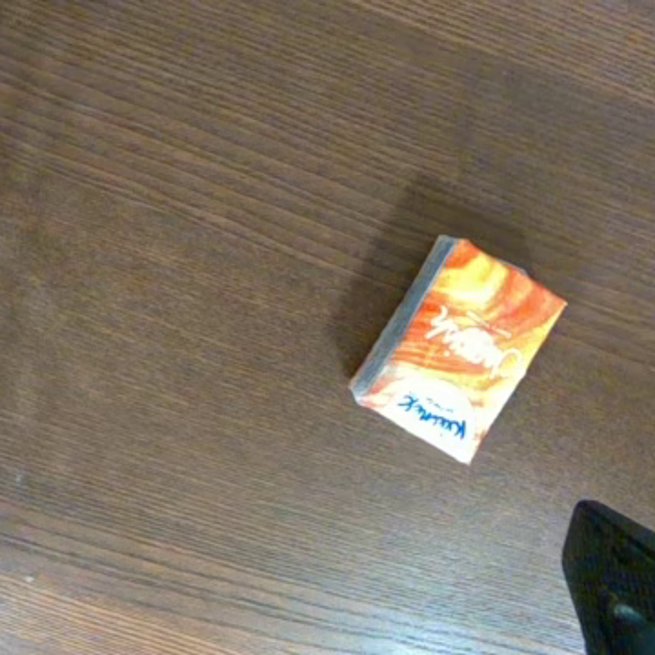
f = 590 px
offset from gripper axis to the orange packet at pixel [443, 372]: right by 6.2 cm and down by 4.0 cm
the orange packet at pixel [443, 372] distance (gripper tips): 14.3 cm
